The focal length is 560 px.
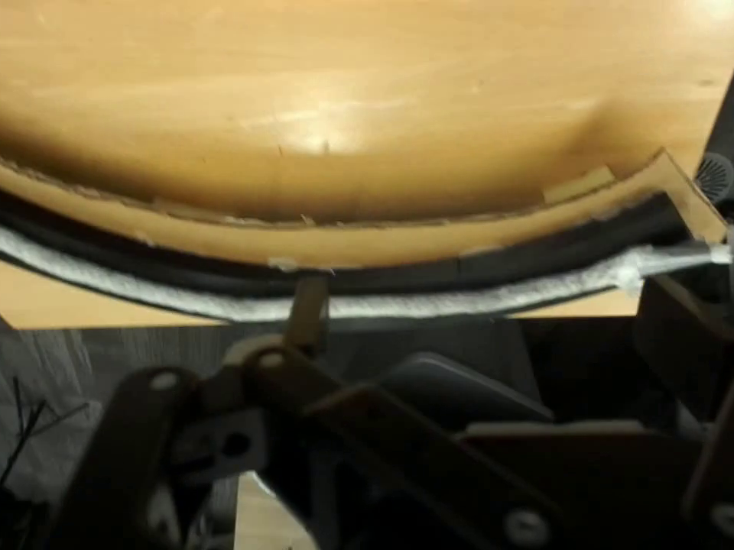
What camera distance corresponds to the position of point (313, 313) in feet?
0.436

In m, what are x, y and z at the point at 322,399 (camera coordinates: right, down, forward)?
(-0.008, 0.021, 0.097)

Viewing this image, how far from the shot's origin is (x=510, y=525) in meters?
0.066

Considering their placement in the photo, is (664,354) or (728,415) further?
(664,354)

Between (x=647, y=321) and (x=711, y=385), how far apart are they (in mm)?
31

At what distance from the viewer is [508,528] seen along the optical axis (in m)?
0.066

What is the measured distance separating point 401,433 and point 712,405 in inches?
3.31

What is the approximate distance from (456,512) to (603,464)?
0.097 feet

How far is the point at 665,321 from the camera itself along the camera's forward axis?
14.4 cm

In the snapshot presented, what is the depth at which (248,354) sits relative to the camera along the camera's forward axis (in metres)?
0.116

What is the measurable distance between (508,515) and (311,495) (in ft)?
0.153

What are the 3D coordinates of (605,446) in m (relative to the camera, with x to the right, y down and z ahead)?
(0.039, 0.028, 0.090)

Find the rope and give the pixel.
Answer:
(438, 305)

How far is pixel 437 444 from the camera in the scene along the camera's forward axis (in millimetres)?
82

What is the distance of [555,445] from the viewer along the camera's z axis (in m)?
0.091

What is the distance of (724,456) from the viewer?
0.251ft
